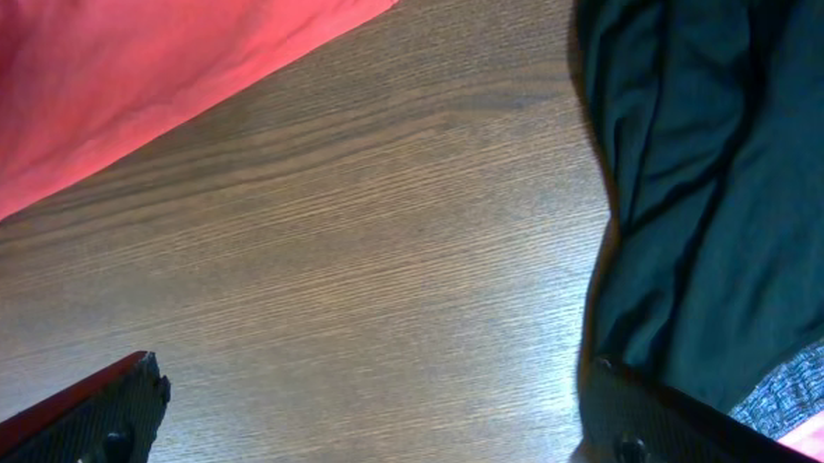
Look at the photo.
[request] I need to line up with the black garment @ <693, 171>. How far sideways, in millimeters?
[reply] 169 to the right
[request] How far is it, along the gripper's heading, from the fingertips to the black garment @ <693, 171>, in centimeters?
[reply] 15.6
